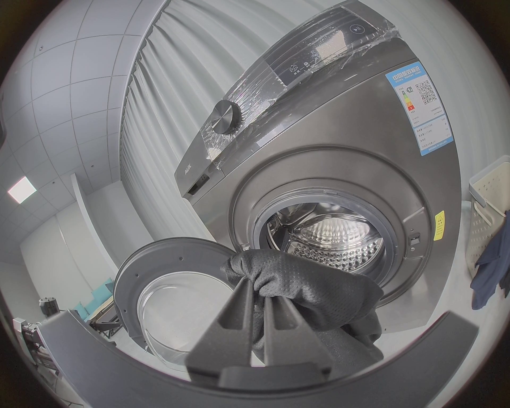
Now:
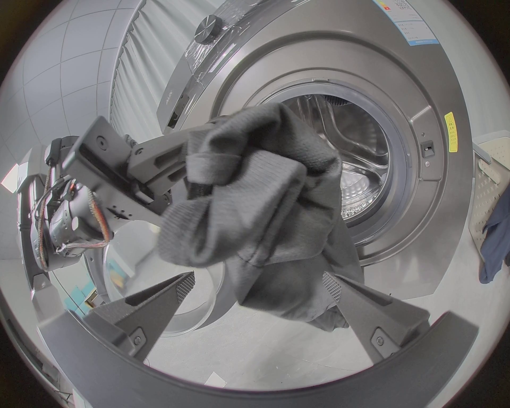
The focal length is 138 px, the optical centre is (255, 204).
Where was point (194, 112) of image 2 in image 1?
[214, 191]
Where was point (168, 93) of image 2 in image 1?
[186, 164]
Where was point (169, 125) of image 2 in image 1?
[189, 192]
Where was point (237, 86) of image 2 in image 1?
[255, 180]
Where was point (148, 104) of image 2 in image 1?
[158, 138]
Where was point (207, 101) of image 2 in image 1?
[227, 186]
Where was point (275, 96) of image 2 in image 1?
[289, 199]
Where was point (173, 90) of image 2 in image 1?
[192, 165]
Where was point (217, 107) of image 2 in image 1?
[237, 193]
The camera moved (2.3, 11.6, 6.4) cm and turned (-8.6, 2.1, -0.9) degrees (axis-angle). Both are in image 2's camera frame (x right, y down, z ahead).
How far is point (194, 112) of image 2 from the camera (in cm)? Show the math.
In image 1: (214, 191)
Lens distortion: too large to triangulate
Depth by eye ≈ 24.7 cm
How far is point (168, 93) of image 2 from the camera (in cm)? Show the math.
In image 1: (186, 164)
Lens distortion: too large to triangulate
Depth by eye ≈ 24.5 cm
